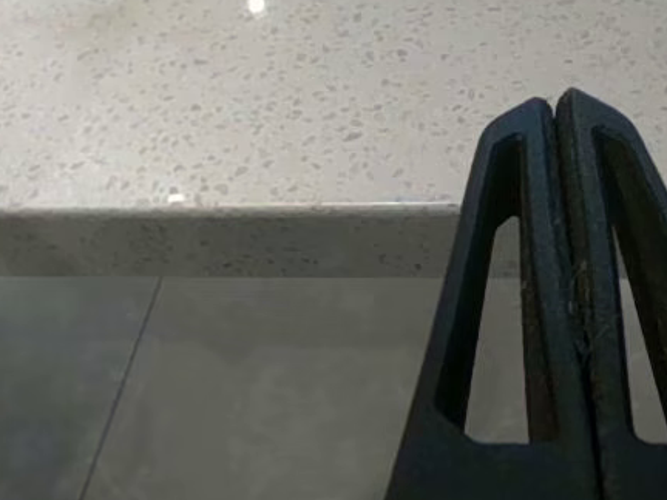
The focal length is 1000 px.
> Is the spot at pixel <467, 50> less than 8 inches from the camera? Yes or no?
no
> In this photo, does the spot at pixel <345, 192> lie less than 20 inches from the point the shot was taken from? Yes or no?
yes
> Could you estimate how far the spot at pixel <476, 64> is from the camera? Tell me briefly.
Somewhere near 14 inches.
> Kindly provide the distance between the spot at pixel <65, 381> and the spot at pixel <467, 50>. Answer in a sentence.
I'd say 42 inches.
> Please report the distance between the lens and the spot at pixel <71, 139>. Tell me briefly.
Approximately 14 inches.
